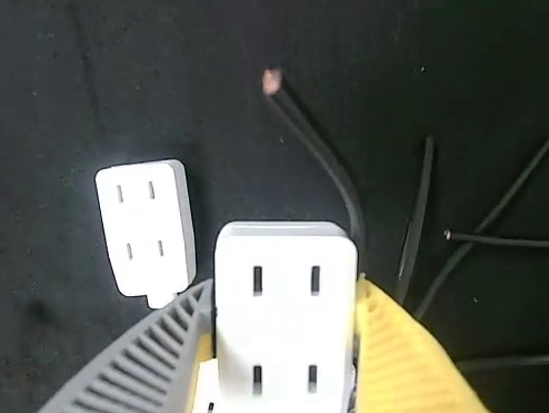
1. The black table located at (25, 66) — depth (centimetres)? A rough figure will do.
19
2. Am I right that the white socket block located at (287, 323) is closer to the camera than the spot at (50, 303), or not? (Y/N)
Y.
3. Depth-wise, the spot at (151, 15) or the spot at (326, 356): which comes first?
spot at (326, 356)
4. Guess how far the spot at (63, 137) is from the lens. Measure in centimetres. A rough figure will do.
19
5. Where along the depth axis is the spot at (126, 249), counting from the camera (centimetres)? A rough figure will do.
18
6. I'd like to know the distance between the spot at (151, 15) and the white socket block located at (287, 323). Measure in centimetres. A rough figure will do.
13
